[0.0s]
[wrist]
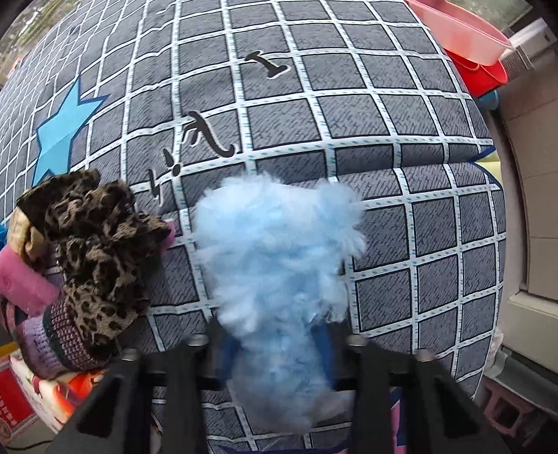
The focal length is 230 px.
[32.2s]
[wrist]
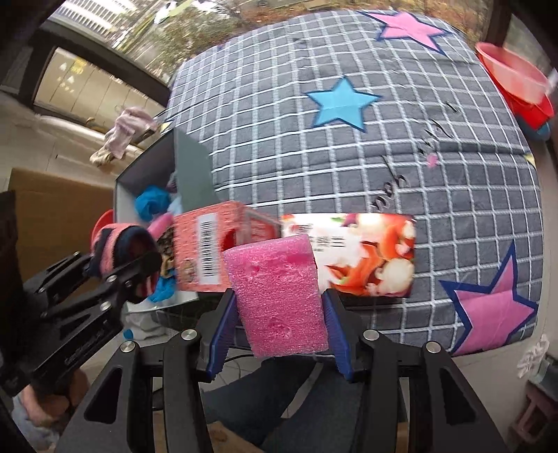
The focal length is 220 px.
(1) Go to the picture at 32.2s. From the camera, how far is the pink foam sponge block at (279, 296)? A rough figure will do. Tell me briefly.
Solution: It's about 11 cm away.
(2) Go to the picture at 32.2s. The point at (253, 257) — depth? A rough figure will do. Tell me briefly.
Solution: That's 11 cm.
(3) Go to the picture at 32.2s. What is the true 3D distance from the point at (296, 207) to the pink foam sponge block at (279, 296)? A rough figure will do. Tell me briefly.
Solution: It's about 21 cm.
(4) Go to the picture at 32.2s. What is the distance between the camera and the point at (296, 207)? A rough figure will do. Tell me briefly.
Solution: The point at (296, 207) sits about 31 cm away.
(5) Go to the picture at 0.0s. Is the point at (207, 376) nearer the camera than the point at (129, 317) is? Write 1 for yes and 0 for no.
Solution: 1
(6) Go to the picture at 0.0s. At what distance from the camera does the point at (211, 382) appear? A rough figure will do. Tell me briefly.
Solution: It's about 6 cm away.
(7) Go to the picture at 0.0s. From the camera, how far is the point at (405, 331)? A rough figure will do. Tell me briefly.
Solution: Approximately 12 cm.
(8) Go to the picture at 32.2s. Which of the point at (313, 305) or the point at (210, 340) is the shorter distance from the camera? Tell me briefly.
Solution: The point at (210, 340) is in front.
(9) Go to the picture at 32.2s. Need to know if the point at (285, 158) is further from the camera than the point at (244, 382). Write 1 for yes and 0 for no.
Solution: 0
